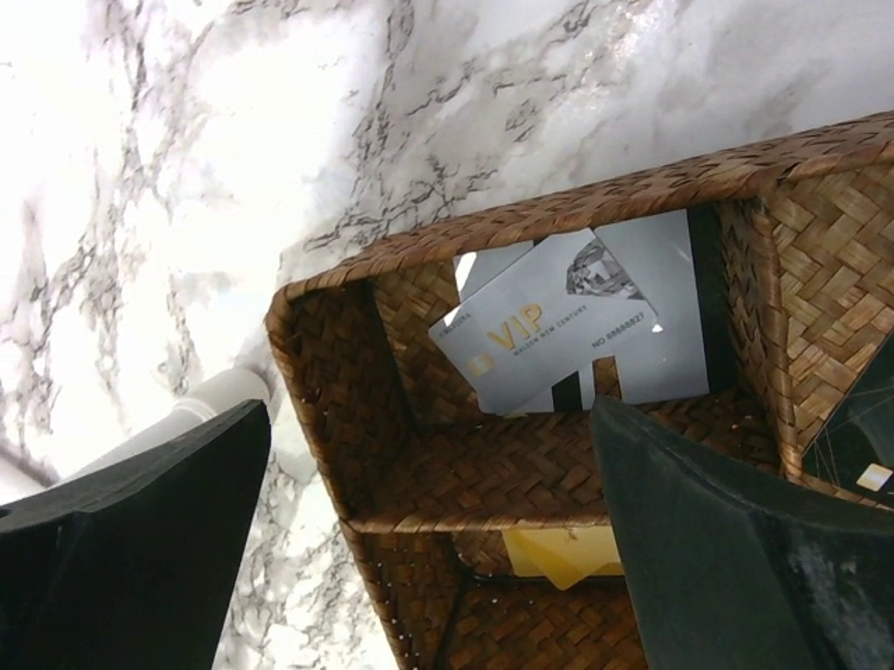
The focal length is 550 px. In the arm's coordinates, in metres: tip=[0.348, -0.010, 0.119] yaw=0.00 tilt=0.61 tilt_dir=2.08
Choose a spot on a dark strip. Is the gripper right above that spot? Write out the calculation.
Dark strip: pixel (713, 289)
Going straight down, the gripper lands at: (510, 308)
Error right in the picture ≈ 0.079 m
Error up in the picture ≈ 0.014 m
Picture right, in the arm's axes = (cos(yaw), sin(yaw)) = (cos(0.00), sin(0.00)) = (1.000, 0.000)
Picture up, in the arm's axes = (-sin(yaw), cos(yaw)) = (0.000, 1.000)
Move = error right · picture right + error up · picture up = 0.079 · (1.000, 0.000) + 0.014 · (0.000, 1.000) = (0.079, 0.014) m
Target = tip + move = (0.348, -0.010) + (0.079, 0.014) = (0.427, 0.004) m
Length of the move = √(0.079² + 0.014²) = 0.080 m
Lined up (within 0.02 m)? 0.080 ≥ 0.02, so no
